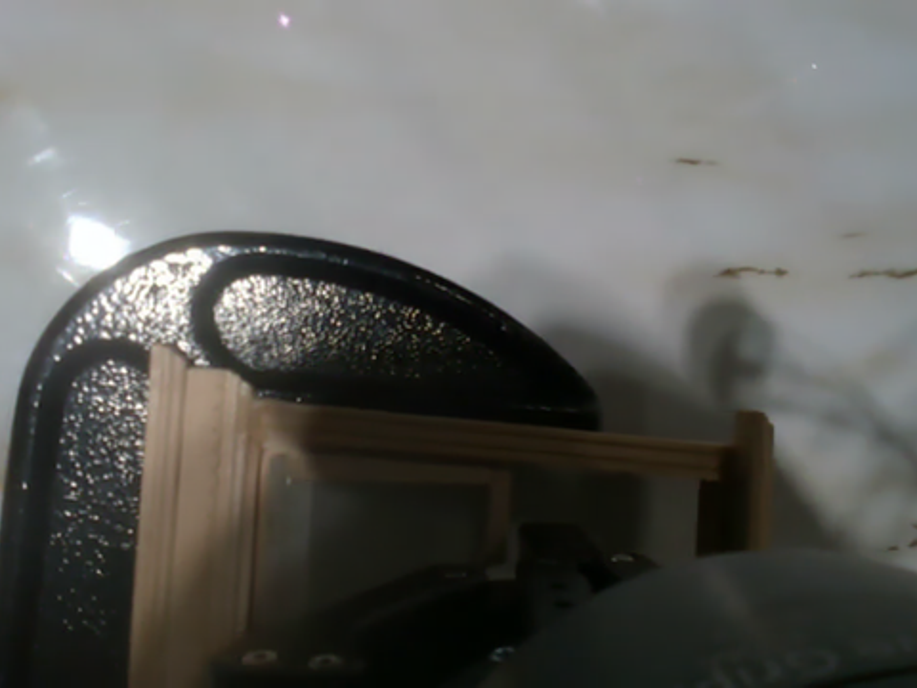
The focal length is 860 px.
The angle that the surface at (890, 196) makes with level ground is 0 degrees.
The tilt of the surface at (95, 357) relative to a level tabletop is 4 degrees.
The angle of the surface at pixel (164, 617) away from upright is 89 degrees.
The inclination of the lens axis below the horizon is 74 degrees.
